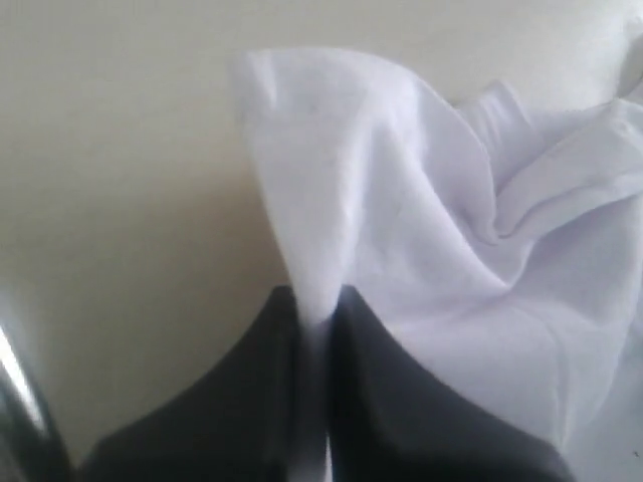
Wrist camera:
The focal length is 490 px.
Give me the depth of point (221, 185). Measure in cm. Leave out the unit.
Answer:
15.1
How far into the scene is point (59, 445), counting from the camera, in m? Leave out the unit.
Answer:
0.126
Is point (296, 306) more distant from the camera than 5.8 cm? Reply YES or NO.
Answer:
YES
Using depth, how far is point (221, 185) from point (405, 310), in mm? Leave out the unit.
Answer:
74
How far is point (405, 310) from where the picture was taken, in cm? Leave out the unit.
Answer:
16.7
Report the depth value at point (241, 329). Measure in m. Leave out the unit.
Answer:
0.149
